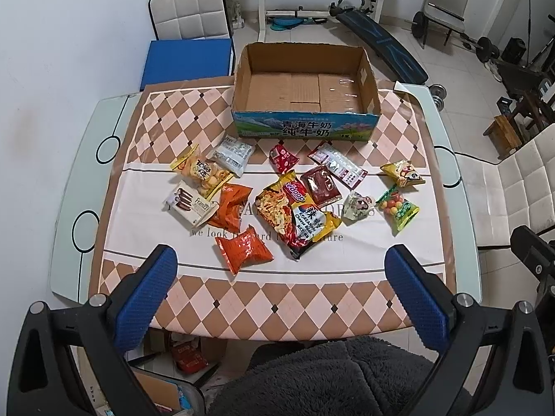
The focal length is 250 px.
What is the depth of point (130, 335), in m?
0.065
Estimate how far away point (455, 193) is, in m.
0.532
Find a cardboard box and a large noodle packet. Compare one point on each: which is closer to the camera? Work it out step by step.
Cardboard box: at (292, 89), depth ~ 67.8 cm
Large noodle packet: at (285, 205), depth ~ 50.0 cm
Depths: 50.0 < 67.8
Closer: large noodle packet
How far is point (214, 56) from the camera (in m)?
1.083
